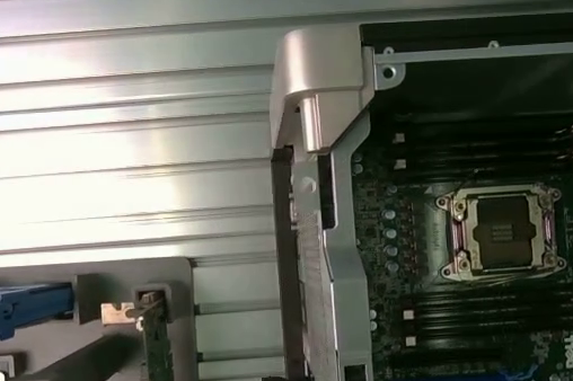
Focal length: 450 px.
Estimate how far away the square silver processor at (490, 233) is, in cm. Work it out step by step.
Physical size ≈ 8.4 cm
Endpoints: (450, 237), (554, 229)
Size in the image = √((554 - 450)² + (237 - 229)²) = 104 px
Distance = focal length × physical size / size in the image = 450 × 8.4 / 104 = 36.3 cm
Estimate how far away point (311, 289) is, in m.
0.275
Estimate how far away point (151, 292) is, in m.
0.324
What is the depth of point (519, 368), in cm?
35.5
